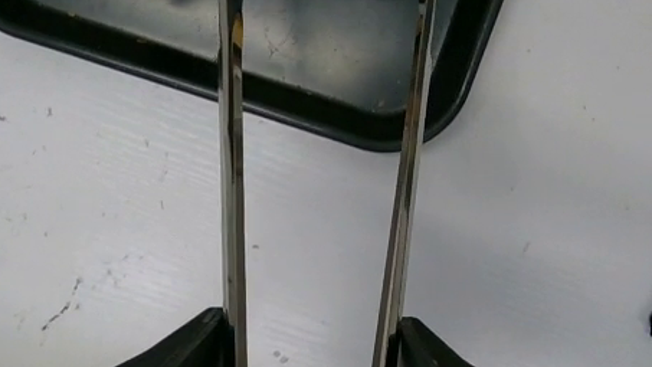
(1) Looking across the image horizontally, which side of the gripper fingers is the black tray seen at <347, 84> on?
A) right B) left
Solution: A
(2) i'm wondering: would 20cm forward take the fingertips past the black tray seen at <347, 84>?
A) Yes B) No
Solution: A
